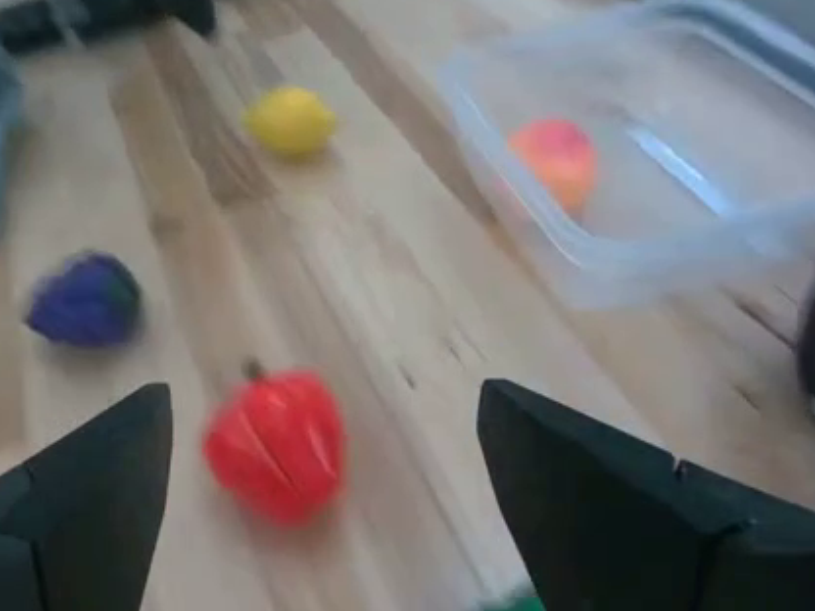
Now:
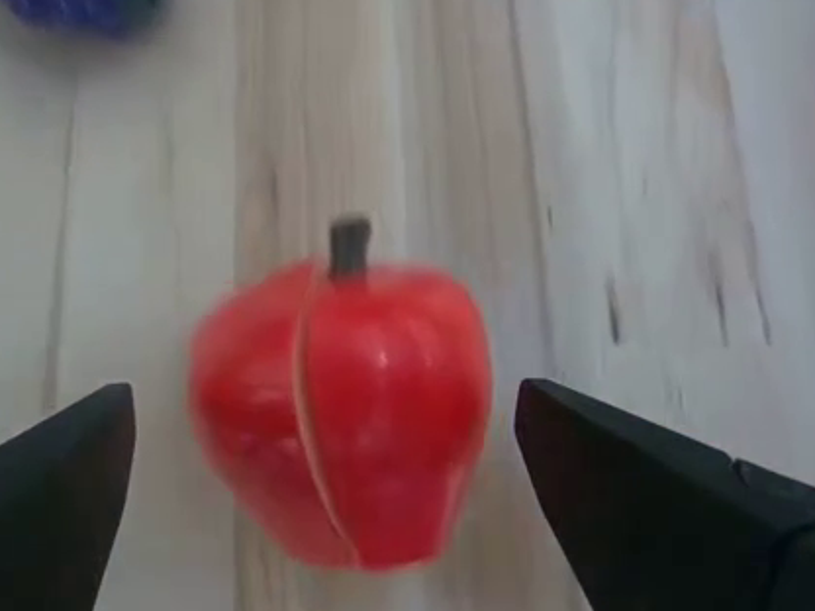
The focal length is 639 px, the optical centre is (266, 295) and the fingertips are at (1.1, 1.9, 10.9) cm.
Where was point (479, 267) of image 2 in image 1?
[331, 376]
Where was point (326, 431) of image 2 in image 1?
[265, 439]
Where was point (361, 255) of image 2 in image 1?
[259, 373]
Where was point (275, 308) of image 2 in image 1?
[229, 408]
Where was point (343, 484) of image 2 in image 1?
[282, 461]
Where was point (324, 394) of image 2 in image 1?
[259, 424]
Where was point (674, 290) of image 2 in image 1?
[431, 355]
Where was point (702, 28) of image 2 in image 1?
[395, 245]
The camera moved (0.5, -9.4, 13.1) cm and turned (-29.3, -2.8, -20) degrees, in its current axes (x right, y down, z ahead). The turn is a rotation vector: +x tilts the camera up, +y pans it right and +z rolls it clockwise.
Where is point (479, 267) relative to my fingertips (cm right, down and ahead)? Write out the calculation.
Same point in image 1: (331, 376)
Lens distortion: small
Corrected for the turn = (331, 376) rotated by (29.3, 2.8, 20) degrees = (394, 68)
Parallax in y = 68 − 267 = -199 px
Pixels from centre = 68 − 295 = -227 px
Depth = (focal length × move down − pixels from centre × move ahead) ÷ parallax = (639 × (-9.4) − (-227) × 13.1) ÷ (-199) = (-6006.6 − (-2973.7)) ÷ (-199) = -3032.9 ÷ (-199) = 15.2 cm
Right of the camera = (x − centre x) × depth ÷ focal length = (479 − 266) × 15.2 ÷ 639 = 5.1 cm
Down from the camera = (y − centre y) × depth ÷ focal length = (267 − 295) × 15.2 ÷ 639 = -0.7 cm
From the fingertips = (right, down, depth) − fingertips = (5.1, -0.7, 15.2) − (1.1, 1.9, 10.9) = (4.0, -2.6, 4.3) cm
Between the fingers? no
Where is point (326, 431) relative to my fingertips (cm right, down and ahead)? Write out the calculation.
Same point in image 1: (265, 439)
Lens distortion: small
Corrected for the turn = (265, 439) rotated by (29.3, 2.8, 20) degrees = (305, 108)
Parallax in y = 108 − 431 = -323 px
Pixels from centre = 108 − 295 = -187 px
Depth = (focal length × move down − pixels from centre × move ahead) ÷ parallax = (639 × (-9.4) − (-187) × 13.1) ÷ (-323) = (-6006.6 − (-2449.7)) ÷ (-323) = -3556.9 ÷ (-323) = 11.0 cm
Right of the camera = (x − centre x) × depth ÷ focal length = (326 − 266) × 11.0 ÷ 639 = 1.0 cm
Down from the camera = (y − centre y) × depth ÷ focal length = (431 − 295) × 11.0 ÷ 639 = 2.3 cm
From the fingertips = (right, down, depth) − fingertips = (1.0, 2.3, 11.0) − (1.1, 1.9, 10.9) = (-0.1, 0.4, 0.1) cm
Between the fingers? yes
